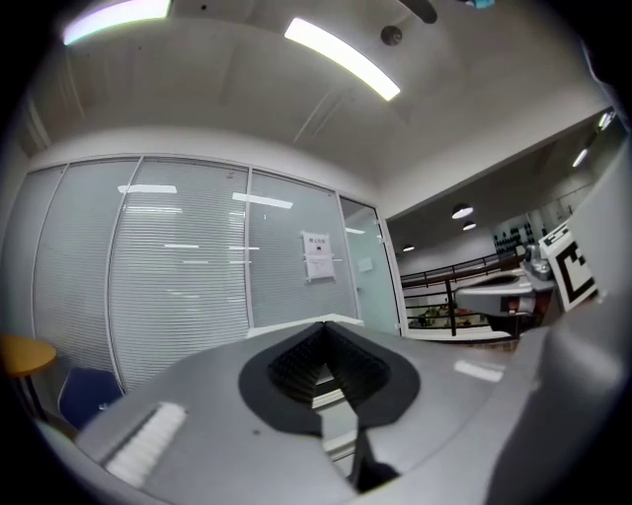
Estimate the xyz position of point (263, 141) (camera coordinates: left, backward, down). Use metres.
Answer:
(0.643, -1.446, -1.270)

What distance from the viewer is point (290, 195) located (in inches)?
57.82

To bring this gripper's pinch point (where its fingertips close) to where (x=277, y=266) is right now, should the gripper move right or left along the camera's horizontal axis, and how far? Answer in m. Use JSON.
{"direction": "left", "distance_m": 0.342}

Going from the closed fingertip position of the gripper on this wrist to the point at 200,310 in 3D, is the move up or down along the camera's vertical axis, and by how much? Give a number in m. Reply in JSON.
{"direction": "down", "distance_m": 0.354}

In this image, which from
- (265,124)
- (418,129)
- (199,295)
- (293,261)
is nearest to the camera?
(199,295)

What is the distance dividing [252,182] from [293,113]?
1.30 metres

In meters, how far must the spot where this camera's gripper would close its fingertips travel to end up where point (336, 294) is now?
1.39

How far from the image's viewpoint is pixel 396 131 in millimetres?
2029

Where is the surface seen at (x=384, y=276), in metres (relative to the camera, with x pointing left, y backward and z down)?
(-0.979, -2.053, 0.399)

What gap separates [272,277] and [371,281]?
1323 mm

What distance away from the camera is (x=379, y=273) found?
2.01 metres

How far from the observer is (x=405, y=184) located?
6.827 ft

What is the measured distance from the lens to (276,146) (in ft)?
5.05

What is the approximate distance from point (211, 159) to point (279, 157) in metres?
0.75

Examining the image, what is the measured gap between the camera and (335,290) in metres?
1.44

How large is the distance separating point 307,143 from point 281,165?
0.70 m

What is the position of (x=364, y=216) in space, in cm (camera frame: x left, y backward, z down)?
(-71.9, -219.1, -51.3)

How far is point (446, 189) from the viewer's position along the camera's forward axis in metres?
1.57

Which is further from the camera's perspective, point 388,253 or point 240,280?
point 388,253

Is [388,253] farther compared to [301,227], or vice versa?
[388,253]

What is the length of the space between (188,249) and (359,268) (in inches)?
68.83

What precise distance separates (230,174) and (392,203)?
7.752 feet

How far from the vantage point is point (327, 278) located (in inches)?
56.31

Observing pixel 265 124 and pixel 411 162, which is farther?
pixel 411 162

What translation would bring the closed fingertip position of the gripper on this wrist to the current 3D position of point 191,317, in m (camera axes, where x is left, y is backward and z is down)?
(0.846, -0.638, 0.393)

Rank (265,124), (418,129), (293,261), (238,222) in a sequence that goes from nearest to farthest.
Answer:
(238,222), (293,261), (265,124), (418,129)

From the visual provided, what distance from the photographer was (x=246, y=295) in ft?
3.25
